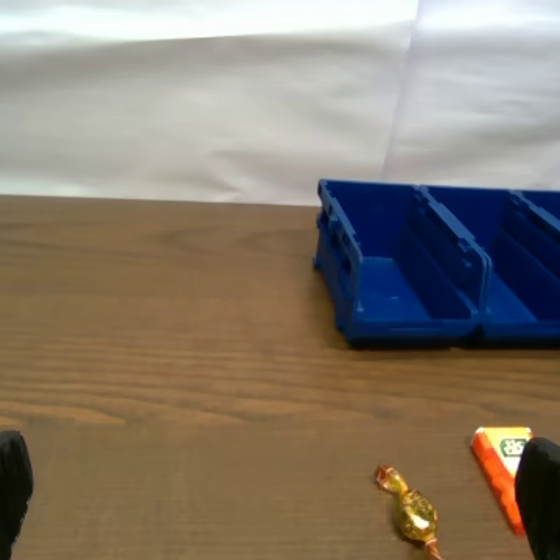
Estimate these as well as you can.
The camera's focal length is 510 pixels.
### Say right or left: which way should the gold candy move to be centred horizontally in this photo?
left

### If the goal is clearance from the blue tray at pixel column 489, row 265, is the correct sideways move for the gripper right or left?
left

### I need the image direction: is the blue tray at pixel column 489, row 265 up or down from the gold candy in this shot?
up

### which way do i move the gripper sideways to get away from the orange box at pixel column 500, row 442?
left

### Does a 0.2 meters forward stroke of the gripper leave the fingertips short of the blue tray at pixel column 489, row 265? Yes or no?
Yes

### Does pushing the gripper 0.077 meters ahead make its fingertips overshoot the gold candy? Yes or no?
No

